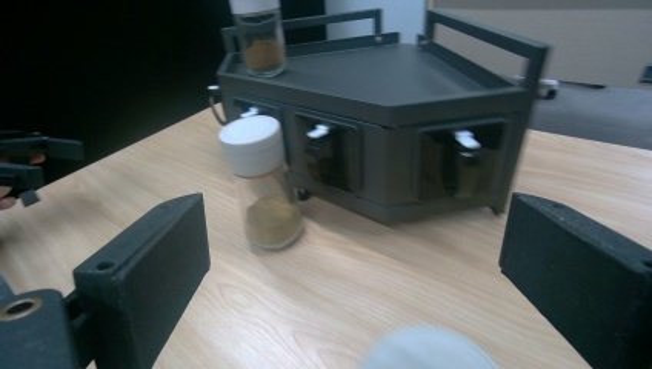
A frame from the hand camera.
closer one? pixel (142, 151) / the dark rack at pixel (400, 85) the dark rack at pixel (400, 85)
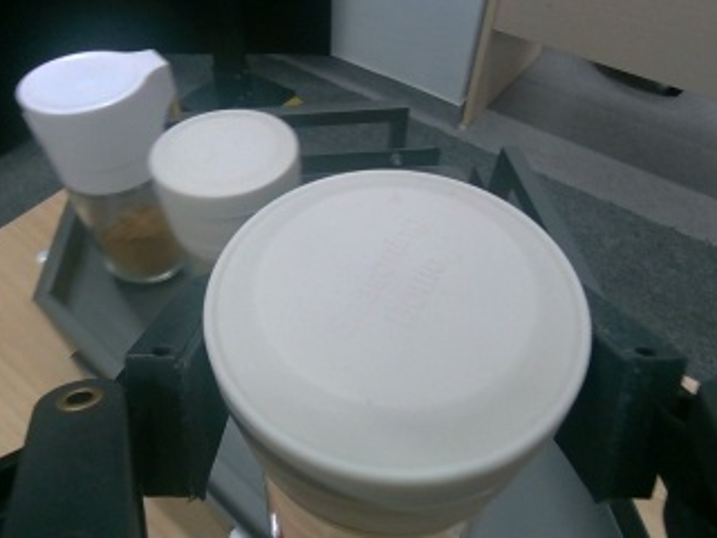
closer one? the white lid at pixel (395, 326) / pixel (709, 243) the white lid at pixel (395, 326)
